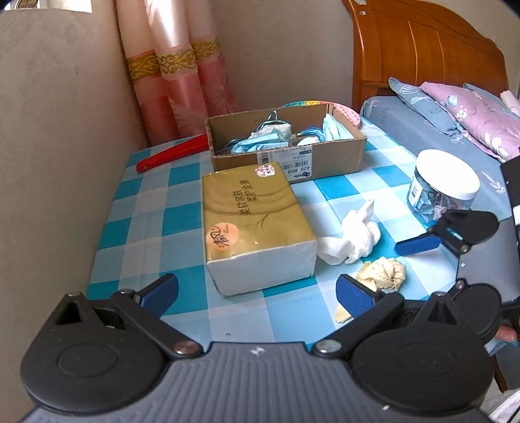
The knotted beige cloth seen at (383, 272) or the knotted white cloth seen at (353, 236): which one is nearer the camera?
knotted beige cloth

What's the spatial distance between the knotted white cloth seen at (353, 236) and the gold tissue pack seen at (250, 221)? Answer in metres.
0.106

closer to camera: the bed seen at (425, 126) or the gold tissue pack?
gold tissue pack

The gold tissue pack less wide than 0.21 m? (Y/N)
Y

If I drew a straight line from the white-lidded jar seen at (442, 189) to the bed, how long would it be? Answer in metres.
0.766

